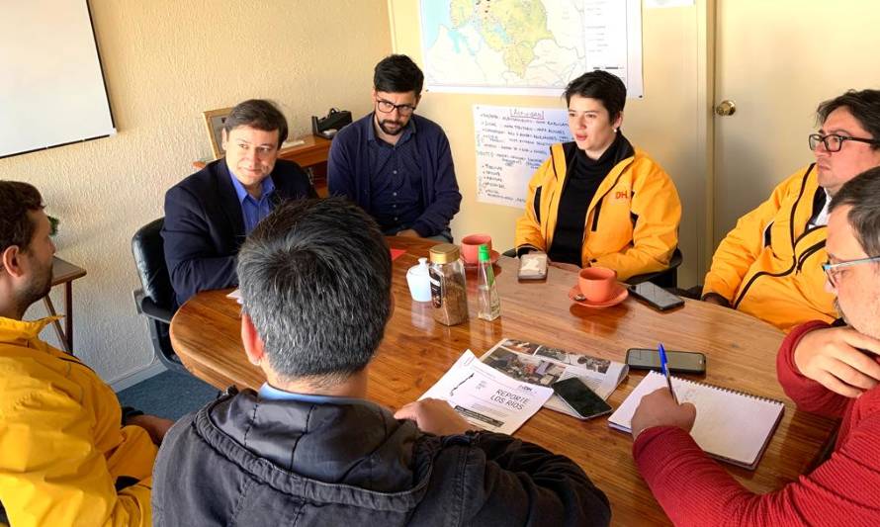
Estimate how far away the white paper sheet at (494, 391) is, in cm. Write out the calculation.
Opposite edges: (420, 398), (552, 391)
Physical span ≈ 26.4 cm
Apparent span = √((552 − 420)² + (398 − 391)²) = 132 px
Focal length ≈ 700 px
Distance from the camera = focal length × physical span / apparent span = 700 × 26.4 / 132 = 140.0 cm
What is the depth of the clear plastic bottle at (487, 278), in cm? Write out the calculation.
Opposite edges: (486, 244), (487, 321)
Physical span ≈ 19.0 cm
Apparent span = √((487 − 486)² + (321 − 244)²) = 77 px
Distance from the camera = focal length × physical span / apparent span = 700 × 19.0 / 77 = 172.7 cm
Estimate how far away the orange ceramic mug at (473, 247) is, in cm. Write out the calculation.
Opposite edges: (475, 233), (475, 265)
Physical span ≈ 9.6 cm
Apparent span = 265 − 233 = 32 px
Distance from the camera = focal length × physical span / apparent span = 700 × 9.6 / 32 = 210.0 cm
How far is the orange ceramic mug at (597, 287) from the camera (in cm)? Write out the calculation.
Opposite edges: (577, 285), (617, 285)
Physical span ≈ 9.8 cm
Apparent span = 617 − 577 = 40 px
Distance from the camera = focal length × physical span / apparent span = 700 × 9.8 / 40 = 171.5 cm
